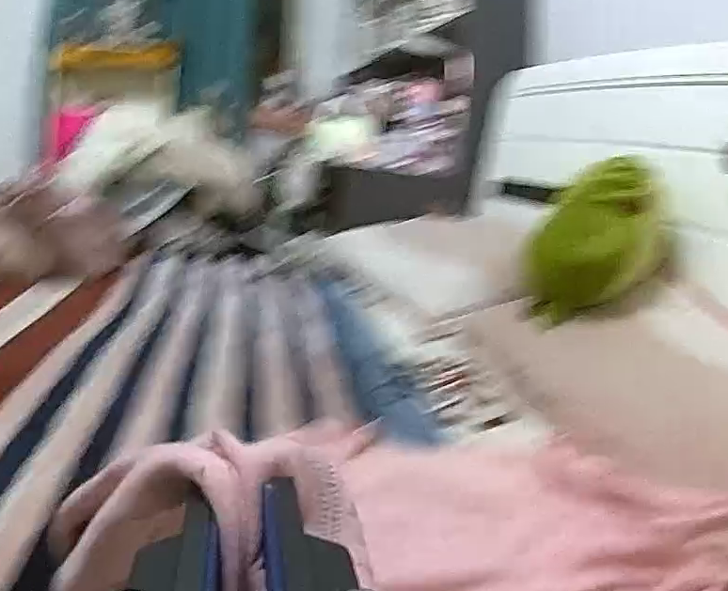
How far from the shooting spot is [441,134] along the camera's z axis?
2.02 m

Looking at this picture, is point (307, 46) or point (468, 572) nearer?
point (468, 572)

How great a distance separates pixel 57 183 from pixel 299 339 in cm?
57.9

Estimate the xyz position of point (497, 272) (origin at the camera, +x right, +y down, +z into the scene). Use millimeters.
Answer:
(245, -43, 1041)

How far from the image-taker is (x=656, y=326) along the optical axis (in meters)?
0.78

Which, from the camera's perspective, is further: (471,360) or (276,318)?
(276,318)

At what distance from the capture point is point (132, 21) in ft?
8.29

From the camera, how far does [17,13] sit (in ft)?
8.16

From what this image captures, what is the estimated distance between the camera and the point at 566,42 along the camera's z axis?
4.991 feet

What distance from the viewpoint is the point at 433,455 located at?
0.55 metres

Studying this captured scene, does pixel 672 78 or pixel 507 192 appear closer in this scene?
pixel 672 78

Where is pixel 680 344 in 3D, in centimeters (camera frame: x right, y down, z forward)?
(45.1, 5.6, 72.5)

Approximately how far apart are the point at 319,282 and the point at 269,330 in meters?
0.38

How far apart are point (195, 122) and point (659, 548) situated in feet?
9.28

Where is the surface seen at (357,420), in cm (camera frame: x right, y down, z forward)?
(-0.5, 13.5, 62.1)

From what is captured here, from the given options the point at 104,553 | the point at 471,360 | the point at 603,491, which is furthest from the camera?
the point at 471,360

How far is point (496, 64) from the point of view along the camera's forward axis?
5.424 feet

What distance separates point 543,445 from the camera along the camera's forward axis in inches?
23.49

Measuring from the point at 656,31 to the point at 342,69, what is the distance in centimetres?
217.1

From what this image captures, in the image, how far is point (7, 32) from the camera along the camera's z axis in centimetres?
249.7

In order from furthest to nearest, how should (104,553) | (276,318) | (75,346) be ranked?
1. (276,318)
2. (75,346)
3. (104,553)

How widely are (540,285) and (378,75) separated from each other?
80.61 inches

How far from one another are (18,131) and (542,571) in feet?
10.51
